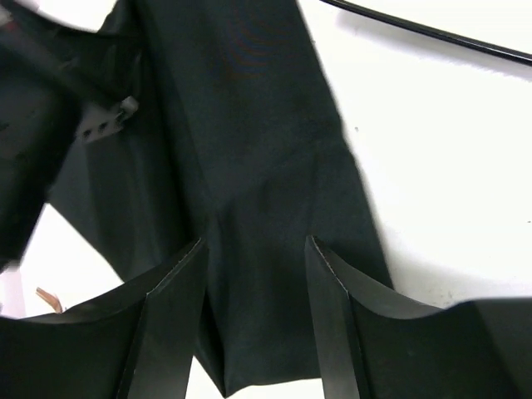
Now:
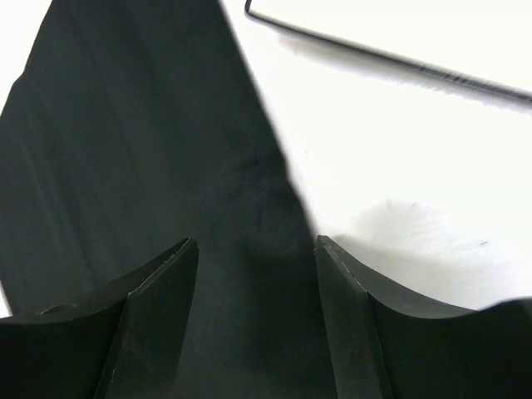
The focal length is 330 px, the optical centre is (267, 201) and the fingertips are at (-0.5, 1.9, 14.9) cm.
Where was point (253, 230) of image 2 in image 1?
[307, 191]
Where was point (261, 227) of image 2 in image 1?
[315, 189]
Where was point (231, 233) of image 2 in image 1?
[284, 194]
